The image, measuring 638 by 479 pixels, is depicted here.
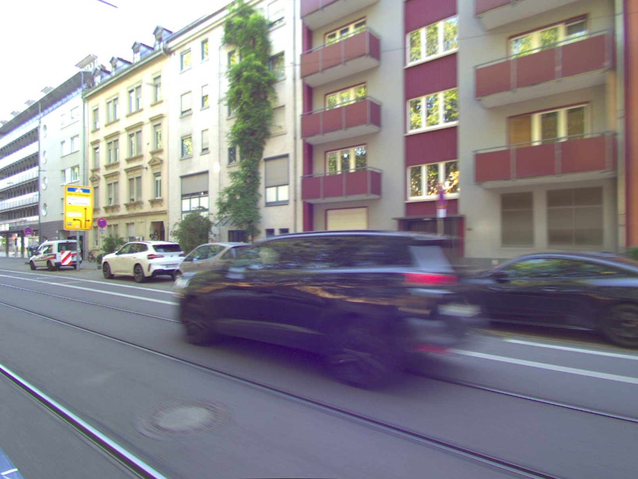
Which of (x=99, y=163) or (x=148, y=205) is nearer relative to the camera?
(x=148, y=205)

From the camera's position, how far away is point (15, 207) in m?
47.8

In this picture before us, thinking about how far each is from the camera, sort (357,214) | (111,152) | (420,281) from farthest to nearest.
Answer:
(111,152) > (357,214) > (420,281)

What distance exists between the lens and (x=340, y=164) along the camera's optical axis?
18690mm

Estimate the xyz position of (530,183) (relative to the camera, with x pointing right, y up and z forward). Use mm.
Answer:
(7050, 1835, 13854)

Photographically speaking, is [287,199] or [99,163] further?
[99,163]

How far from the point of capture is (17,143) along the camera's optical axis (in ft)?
162

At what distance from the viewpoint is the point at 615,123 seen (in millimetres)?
11837

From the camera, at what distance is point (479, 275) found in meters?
3.52

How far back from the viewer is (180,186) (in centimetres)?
2558

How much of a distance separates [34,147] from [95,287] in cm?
4045

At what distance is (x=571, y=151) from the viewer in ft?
40.0

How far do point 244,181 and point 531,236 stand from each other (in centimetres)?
1375

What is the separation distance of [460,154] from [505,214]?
2.68 metres

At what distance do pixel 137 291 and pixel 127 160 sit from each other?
2101 cm

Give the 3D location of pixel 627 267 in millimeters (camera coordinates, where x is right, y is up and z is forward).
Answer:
(5572, -488, 7614)

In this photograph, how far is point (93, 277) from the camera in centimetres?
1804

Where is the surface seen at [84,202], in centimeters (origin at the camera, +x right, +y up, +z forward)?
(-1359, 211, 2222)

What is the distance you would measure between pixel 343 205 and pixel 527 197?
24.4 ft

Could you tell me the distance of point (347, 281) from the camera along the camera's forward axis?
4.30 meters

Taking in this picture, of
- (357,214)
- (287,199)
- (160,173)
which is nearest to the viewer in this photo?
(357,214)

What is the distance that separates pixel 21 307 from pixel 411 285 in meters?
9.72

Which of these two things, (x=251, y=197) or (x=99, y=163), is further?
(x=99, y=163)
